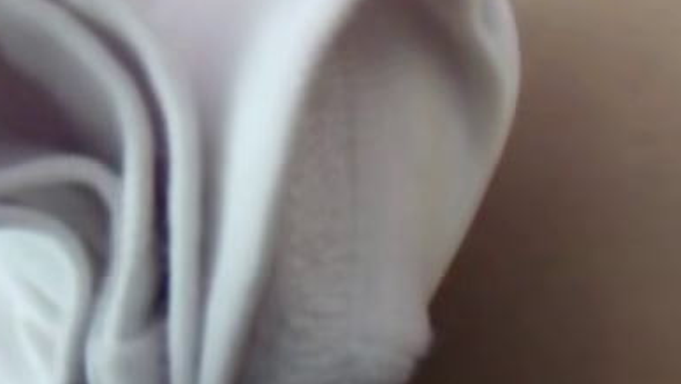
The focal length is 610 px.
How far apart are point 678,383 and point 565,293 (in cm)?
2.5

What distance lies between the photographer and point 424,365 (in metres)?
0.107

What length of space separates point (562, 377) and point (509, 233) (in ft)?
0.085

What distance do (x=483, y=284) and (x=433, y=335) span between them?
0.044 ft

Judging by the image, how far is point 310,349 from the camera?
0.204 feet

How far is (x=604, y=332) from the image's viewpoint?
0.090m

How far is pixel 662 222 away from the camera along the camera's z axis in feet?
0.278

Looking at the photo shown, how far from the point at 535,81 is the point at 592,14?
0.015 metres

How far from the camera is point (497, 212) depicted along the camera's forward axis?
10.1cm

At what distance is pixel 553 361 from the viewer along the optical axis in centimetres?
9.4

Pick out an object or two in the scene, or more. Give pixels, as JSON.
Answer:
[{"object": "t-shirt", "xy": [321, 215]}]

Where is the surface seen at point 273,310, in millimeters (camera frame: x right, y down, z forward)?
(-7, 12, 62)

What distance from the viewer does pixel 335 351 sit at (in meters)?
0.063

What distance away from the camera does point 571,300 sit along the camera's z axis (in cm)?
9.3

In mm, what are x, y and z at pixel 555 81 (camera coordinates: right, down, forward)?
(36, -18, 95)
